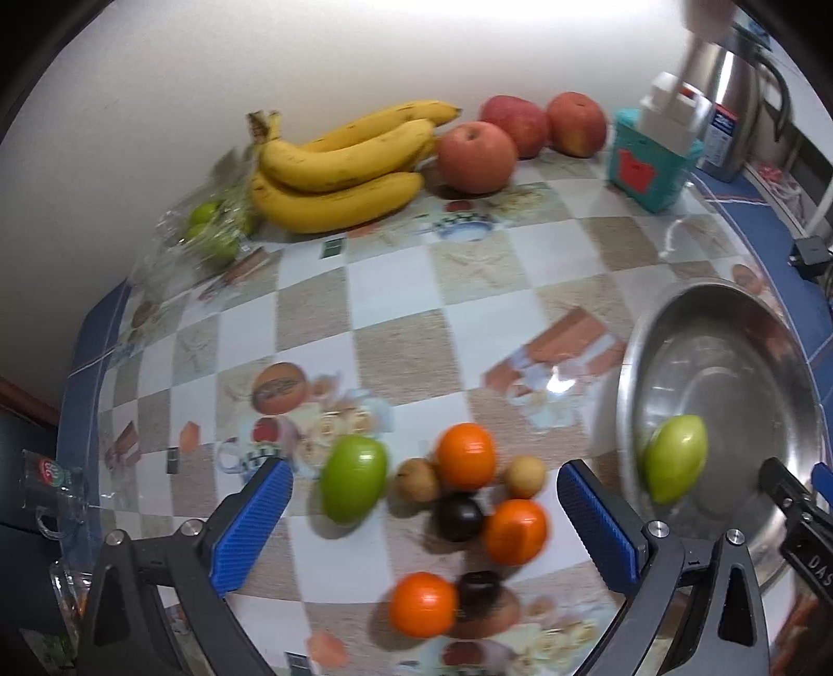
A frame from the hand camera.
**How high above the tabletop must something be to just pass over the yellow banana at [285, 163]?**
7.7 cm

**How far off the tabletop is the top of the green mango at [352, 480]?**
3.1 cm

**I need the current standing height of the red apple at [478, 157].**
5.5 cm

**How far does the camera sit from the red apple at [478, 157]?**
21.9 cm

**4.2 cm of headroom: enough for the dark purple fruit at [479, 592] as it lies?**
yes

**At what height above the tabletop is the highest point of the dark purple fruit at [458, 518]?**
2.3 cm

